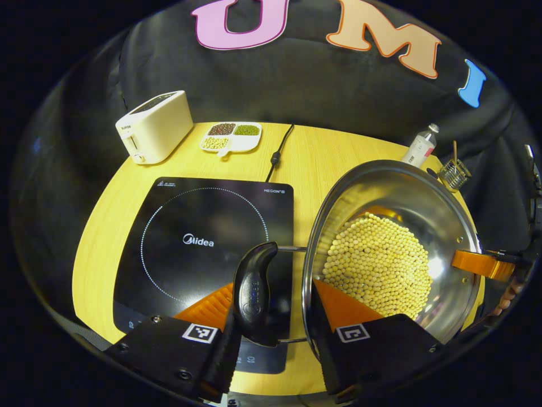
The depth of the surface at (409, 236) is 188 mm.
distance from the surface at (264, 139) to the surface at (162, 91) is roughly 417 mm
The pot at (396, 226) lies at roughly 195 mm from the camera.
